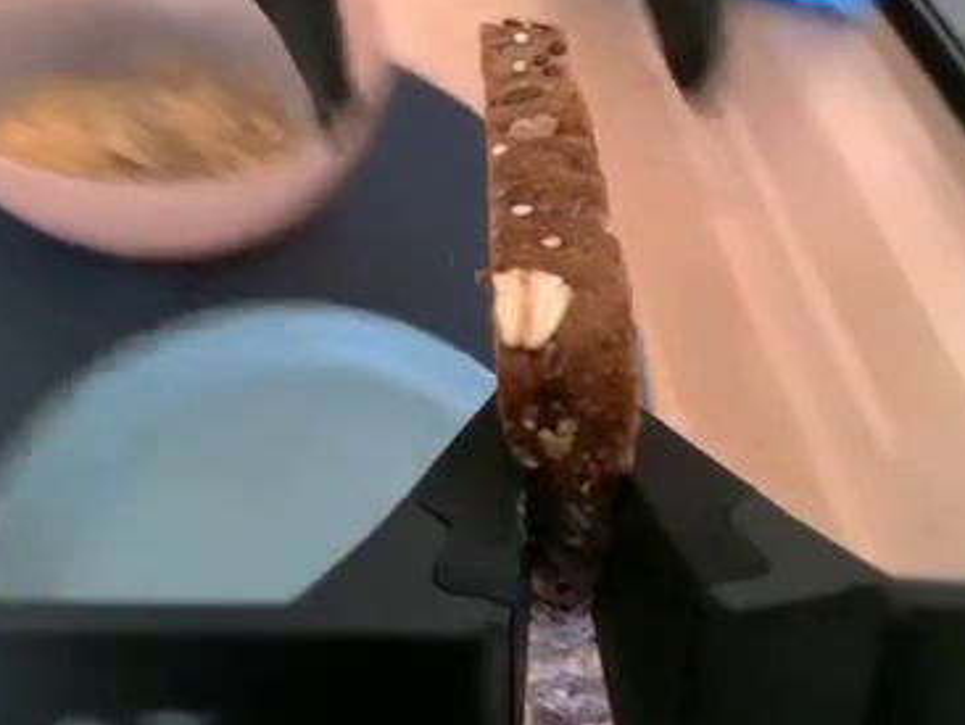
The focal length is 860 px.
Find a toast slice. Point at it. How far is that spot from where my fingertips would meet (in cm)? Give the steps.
Where the fingertips would meet: at (534, 438), depth ≈ 10.9 cm
Toast slice: at (552, 325), depth ≈ 8.3 cm
Forward = object depth − fingertip depth = 8.3 − 10.9 = -2.6 cm
Right of the fingertips ≈ -0.1 cm
Down from the fingertips ≈ -1.5 cm
Distance = √(forward² + right² + down²) = √((-2.6)² + (-0.1)² + (-1.5)²) = 3.0 cm
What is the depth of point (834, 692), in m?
0.043
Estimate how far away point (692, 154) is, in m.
0.421
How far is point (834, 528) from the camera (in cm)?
31.2
